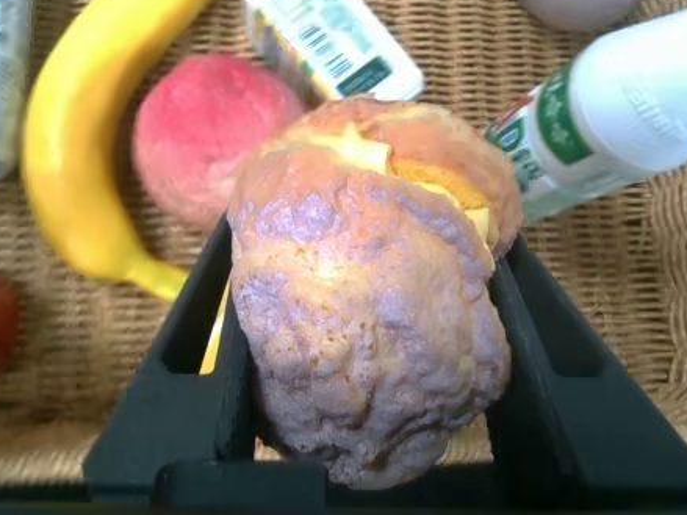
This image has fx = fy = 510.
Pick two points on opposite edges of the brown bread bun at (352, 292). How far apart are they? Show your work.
Physical size: about 4.2 cm
Edges: (230, 284), (492, 302)
Apparent size = sqrt((492 - 230)^2 + (302 - 284)^2) = 263 px
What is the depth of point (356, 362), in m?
0.072
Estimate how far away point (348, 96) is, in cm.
21.6
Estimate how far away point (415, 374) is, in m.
0.073
